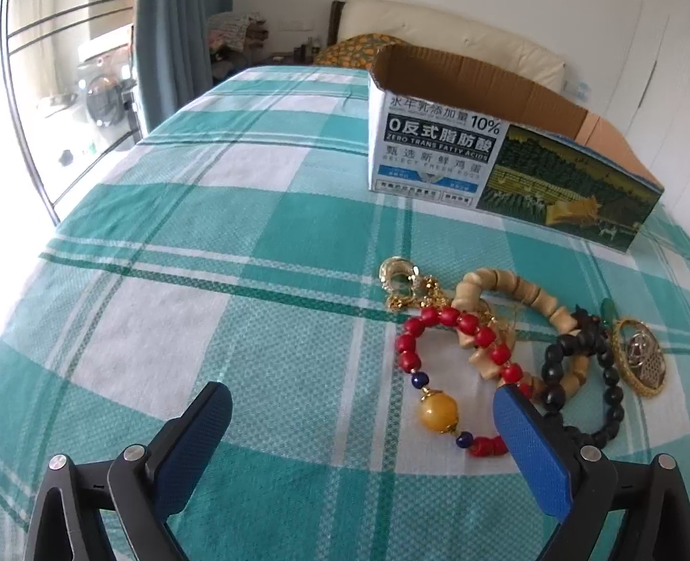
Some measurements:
Depth reading at the surface at x=363, y=376? No need to be exact. -> approx. 14cm
Quick one: depth of the surface at x=239, y=84? No need to be exact. -> approx. 44cm
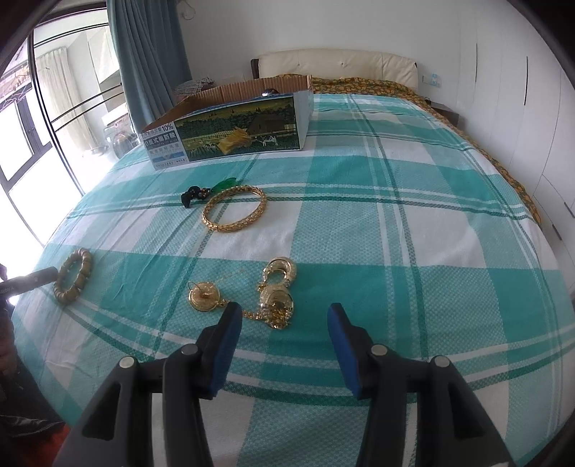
Depth reading at the surface at x=203, y=224? No need to be exact. -> approx. 21cm
Quick one: depth of the surface at x=393, y=264? No need to be exact. -> approx. 15cm
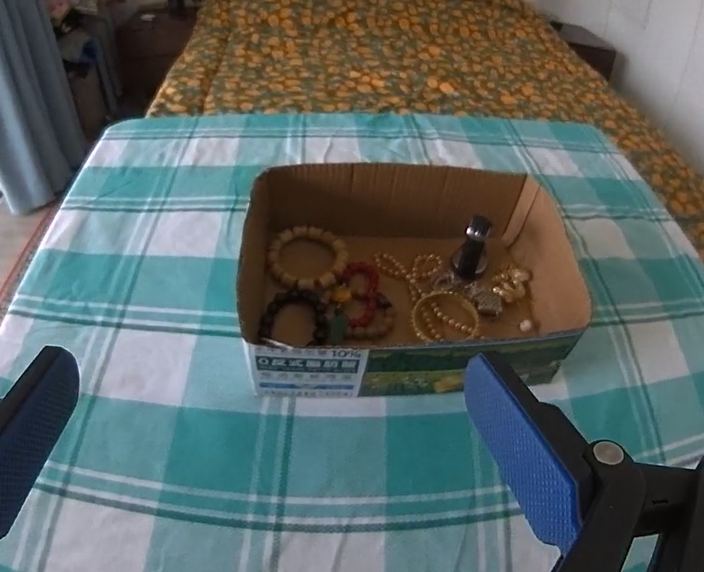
Depth reading at the surface at x=169, y=28? No need to be exact. -> approx. 191cm
Quick one: depth of the surface at x=238, y=511? No need to be exact. -> approx. 31cm
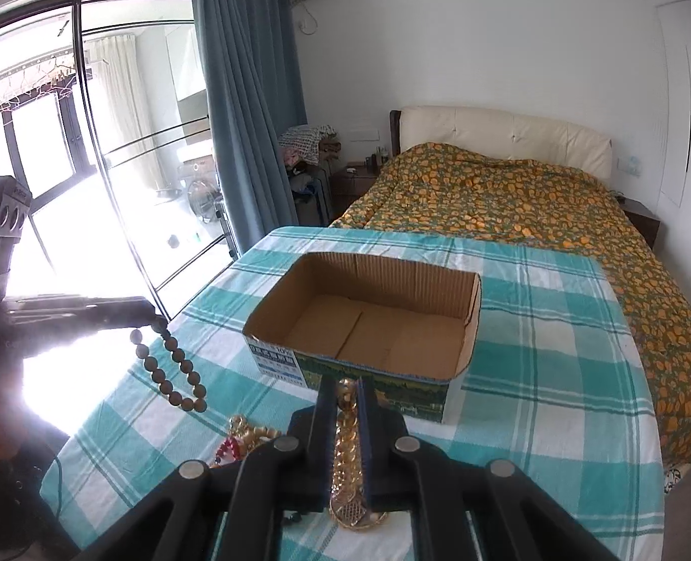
Depth reading at the surface at x=325, y=164? No need to be exact. -> approx. 239cm
Quick one: depth of the surface at x=388, y=61? No need to be exact. -> approx. 195cm
